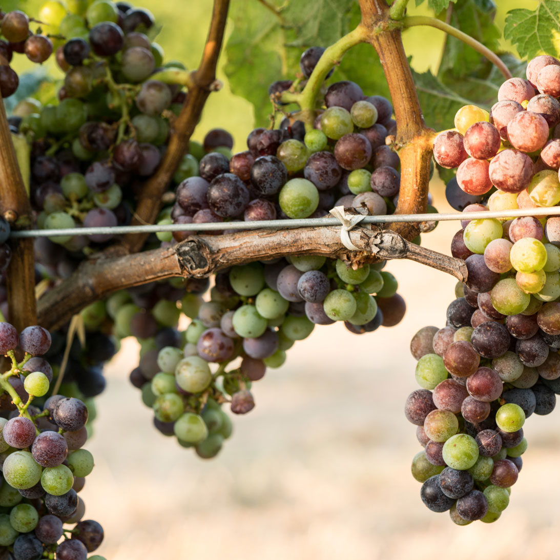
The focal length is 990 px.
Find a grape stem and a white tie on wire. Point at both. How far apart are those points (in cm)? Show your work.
Grape stem: at (459, 36), depth ≈ 39.5 cm
White tie on wire: at (346, 225), depth ≈ 36.9 cm
Offset across the image ≈ 8.9 cm
Depth offset = 39.5 - 36.9 = 2.6 cm
Distance = √(offset across the image² + depth offset²) = √(8.9² + 2.6²) = 9.3 cm
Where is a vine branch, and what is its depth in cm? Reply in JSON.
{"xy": [225, 258], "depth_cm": 39.5}
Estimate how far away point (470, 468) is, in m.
0.367
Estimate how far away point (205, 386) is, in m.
0.450
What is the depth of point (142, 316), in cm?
49.7
